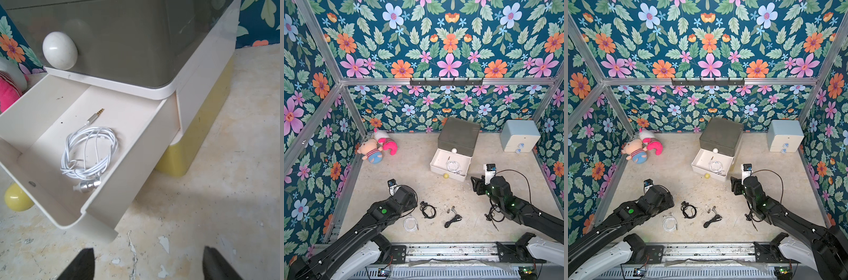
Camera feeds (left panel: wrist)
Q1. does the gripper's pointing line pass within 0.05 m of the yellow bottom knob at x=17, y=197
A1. no

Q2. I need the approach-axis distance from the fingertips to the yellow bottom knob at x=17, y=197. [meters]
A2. 0.070 m

